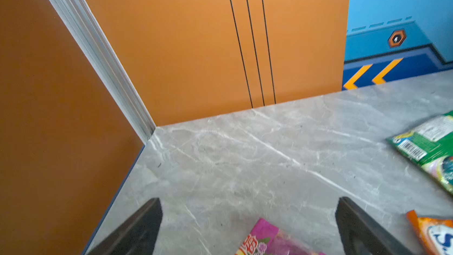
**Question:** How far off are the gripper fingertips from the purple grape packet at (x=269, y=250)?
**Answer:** The purple grape packet at (x=269, y=250) is 158 millimeters away.

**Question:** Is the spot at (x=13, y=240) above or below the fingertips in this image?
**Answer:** In the image, the spot at (x=13, y=240) is below the fingertips.

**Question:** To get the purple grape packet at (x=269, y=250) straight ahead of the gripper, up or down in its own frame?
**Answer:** In the gripper frame, the vertical direction toward the purple grape packet at (x=269, y=250) is down.

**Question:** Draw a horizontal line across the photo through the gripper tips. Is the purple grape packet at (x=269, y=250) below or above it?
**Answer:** The purple grape packet at (x=269, y=250) appears below the gripper tips in the photo.

